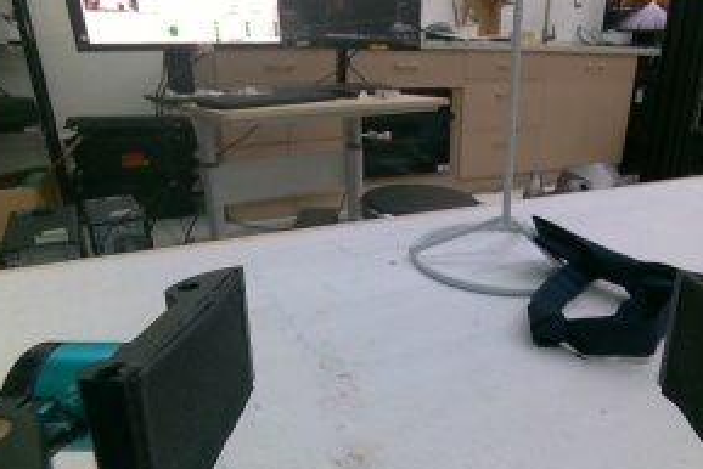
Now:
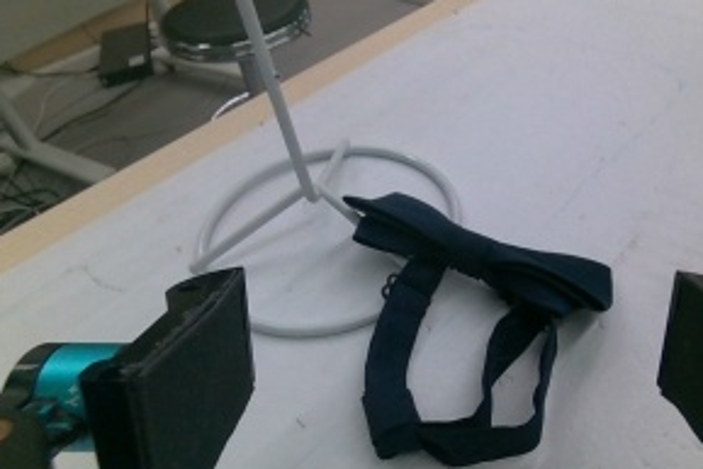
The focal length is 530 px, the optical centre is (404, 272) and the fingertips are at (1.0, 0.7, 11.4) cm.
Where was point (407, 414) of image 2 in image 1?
[559, 314]
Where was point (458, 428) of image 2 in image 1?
[598, 323]
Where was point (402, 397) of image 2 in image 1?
[557, 309]
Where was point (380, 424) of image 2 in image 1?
[539, 314]
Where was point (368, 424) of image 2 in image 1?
[529, 319]
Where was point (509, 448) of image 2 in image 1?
[632, 346]
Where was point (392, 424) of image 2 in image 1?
[548, 315]
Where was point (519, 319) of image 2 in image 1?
[645, 299]
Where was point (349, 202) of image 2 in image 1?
[535, 220]
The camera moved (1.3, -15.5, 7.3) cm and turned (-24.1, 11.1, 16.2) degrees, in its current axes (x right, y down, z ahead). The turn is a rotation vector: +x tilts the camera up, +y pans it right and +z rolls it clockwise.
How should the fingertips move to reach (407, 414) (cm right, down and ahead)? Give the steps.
In image 1: (559, 314)
Lens distortion: small
With the camera's turn undone = (559, 314) rotated by (24.1, -11.1, -16.2) degrees = (432, 56)
Shift in y = 56 - 414 = -358 px
Pixels from centre = 56 - 272 = -216 px
Depth = (focal length × move down - pixels from centre × move ahead) / shift = (530 × (-15.5) - (-216) × 7.3) / (-358) = (-8215 - (-1576.8)) / (-358) = -6638.2 / (-358) = 18.5 cm
Right of the camera = (x - centre x) × depth / focal length = (407 - 404) × 18.5 / 530 = 0.1 cm
Down from the camera = (y - centre y) × depth / focal length = (414 - 272) × 18.5 / 530 = 5.0 cm
From the fingertips = (right, down, depth) - fingertips = (0.1, 5.0, 18.5) - (1.0, 0.7, 11.4) = (-0.9, 4.3, 7.1) cm
Would closing now pinch that exact spot? no
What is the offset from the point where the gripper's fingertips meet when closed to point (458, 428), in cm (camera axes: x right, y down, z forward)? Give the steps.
In image 1: (598, 323)
Lens distortion: small
With the camera's turn undone = (598, 323) rotated by (24.1, -11.1, -16.2) degrees = (471, 55)
Shift in y = 55 - 428 = -373 px
Pixels from centre = 55 - 272 = -217 px
Depth = (focal length × move down - pixels from centre × move ahead) / shift = (530 × (-15.5) - (-217) × 7.3) / (-373) = (-8215 - (-1584.1)) / (-373) = -6630.9 / (-373) = 17.8 cm
Right of the camera = (x - centre x) × depth / focal length = (458 - 404) × 17.8 / 530 = 1.8 cm
Down from the camera = (y - centre y) × depth / focal length = (428 - 272) × 17.8 / 530 = 5.2 cm
From the fingertips = (right, down, depth) - fingertips = (1.8, 5.2, 17.8) - (1.0, 0.7, 11.4) = (0.8, 4.5, 6.4) cm
Would closing now pinch that exact spot? no
